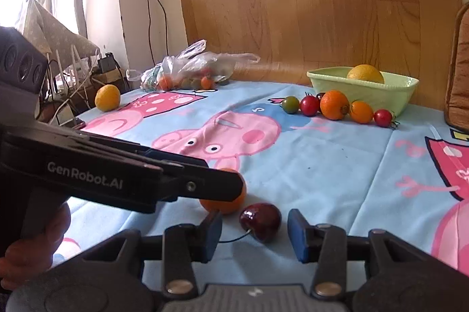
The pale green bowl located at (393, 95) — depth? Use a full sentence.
In camera coordinates, the pale green bowl located at (393, 95) has a depth of 299 millimetres.

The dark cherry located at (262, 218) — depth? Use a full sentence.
In camera coordinates, the dark cherry located at (262, 218) has a depth of 149 millimetres.

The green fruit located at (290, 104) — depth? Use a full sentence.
In camera coordinates, the green fruit located at (290, 104) has a depth of 359 millimetres.

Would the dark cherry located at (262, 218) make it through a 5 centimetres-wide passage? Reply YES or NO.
YES

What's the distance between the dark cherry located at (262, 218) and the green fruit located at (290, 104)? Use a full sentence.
The vector from the dark cherry located at (262, 218) to the green fruit located at (290, 104) has a length of 243 millimetres.

